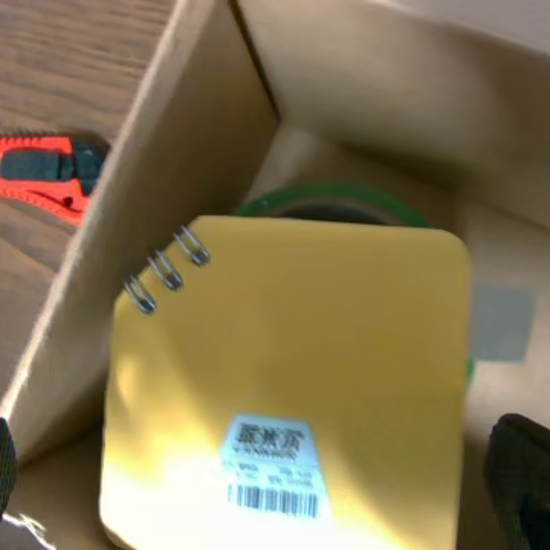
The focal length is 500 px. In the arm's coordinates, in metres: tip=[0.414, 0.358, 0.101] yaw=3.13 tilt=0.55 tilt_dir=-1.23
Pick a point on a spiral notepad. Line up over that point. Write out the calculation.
Spiral notepad: pixel (289, 399)
Where the gripper would land: (260, 436)
Gap right in the picture: about 0.006 m
Gap up in the picture: about 0.008 m
Picture right, in the arm's axes = (cos(yaw), sin(yaw)) = (cos(3.13), sin(3.13)) = (-1.000, 0.012)
Picture up, in the arm's axes = (-sin(yaw), cos(yaw)) = (-0.012, -1.000)
Move = gap right * picture right + gap up * picture up = 0.006 * (-1.000, 0.012) + 0.008 * (-0.012, -1.000) = (-0.006, -0.008) m
New position = tip + move = (0.414, 0.358) + (-0.006, -0.008) = (0.408, 0.350) m
Length of the move = sqrt((-0.006)^2 + (-0.008)^2) = 0.010 m
Lined up to begin with (within 0.02 m)? 0.010 < 0.02, so yes
